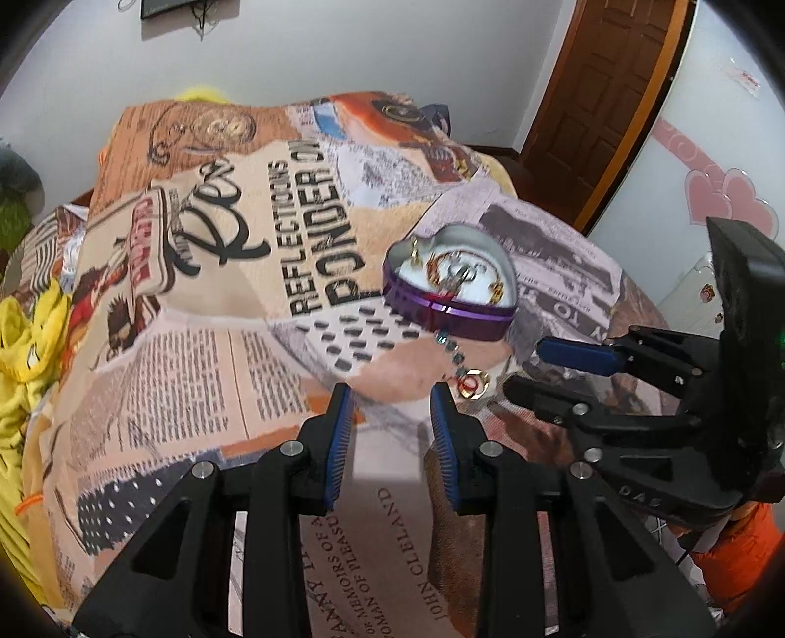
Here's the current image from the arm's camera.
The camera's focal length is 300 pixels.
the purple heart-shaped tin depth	196 mm
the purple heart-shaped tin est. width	97 mm
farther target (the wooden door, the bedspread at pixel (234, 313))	The wooden door
